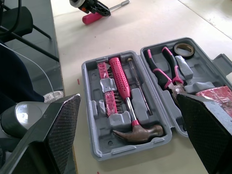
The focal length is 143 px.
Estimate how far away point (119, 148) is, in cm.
20.3
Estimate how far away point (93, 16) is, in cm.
41.1
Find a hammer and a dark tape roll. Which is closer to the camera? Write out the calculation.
Hammer: at (121, 85), depth ≈ 26.1 cm
Dark tape roll: at (183, 55), depth ≈ 29.7 cm
Compare the depths: 26.1 < 29.7
Closer to the camera: hammer
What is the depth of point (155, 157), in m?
0.21
